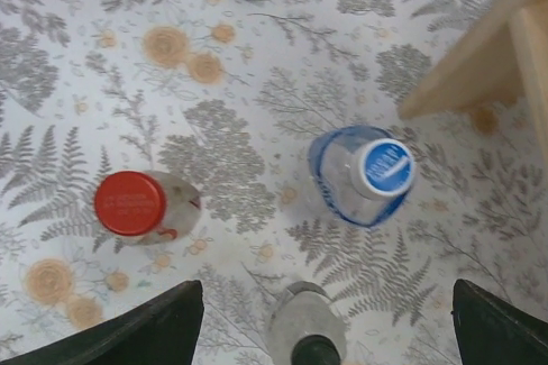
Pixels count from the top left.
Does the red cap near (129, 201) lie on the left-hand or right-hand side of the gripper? Left, no doubt.
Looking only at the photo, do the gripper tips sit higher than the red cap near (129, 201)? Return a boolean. False.
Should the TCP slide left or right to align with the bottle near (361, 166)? From what I can see, right.
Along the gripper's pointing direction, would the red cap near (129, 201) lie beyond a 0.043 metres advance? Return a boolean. True
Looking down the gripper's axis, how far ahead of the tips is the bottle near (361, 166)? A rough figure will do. It's 0.09 metres.
